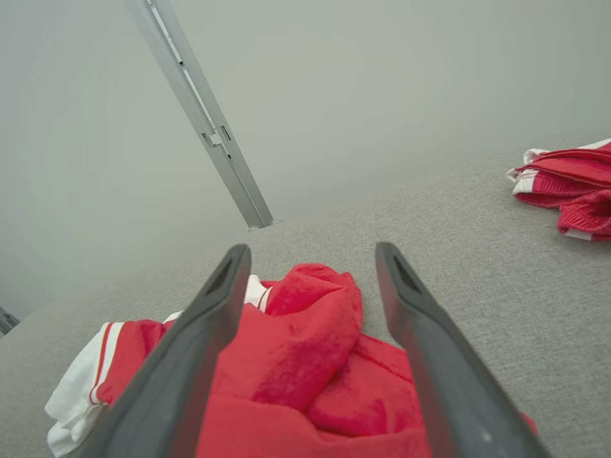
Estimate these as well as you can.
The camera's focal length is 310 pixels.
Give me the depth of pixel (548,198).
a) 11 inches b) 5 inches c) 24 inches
a)
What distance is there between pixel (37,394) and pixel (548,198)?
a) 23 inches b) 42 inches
a)
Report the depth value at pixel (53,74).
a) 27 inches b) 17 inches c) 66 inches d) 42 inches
a)
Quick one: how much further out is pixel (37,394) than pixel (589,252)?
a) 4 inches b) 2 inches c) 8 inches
a)
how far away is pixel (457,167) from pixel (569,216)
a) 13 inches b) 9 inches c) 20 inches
b)
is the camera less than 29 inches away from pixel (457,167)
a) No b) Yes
b)
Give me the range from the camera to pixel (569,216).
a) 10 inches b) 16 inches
a)
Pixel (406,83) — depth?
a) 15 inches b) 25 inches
b)
